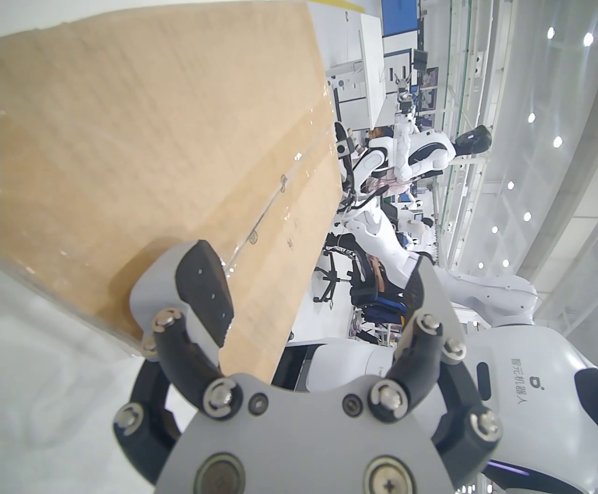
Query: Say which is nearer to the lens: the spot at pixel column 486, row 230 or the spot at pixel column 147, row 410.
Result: the spot at pixel column 147, row 410
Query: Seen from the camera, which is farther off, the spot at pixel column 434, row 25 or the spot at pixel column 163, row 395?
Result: the spot at pixel column 434, row 25
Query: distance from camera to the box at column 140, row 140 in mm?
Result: approx. 87 millimetres
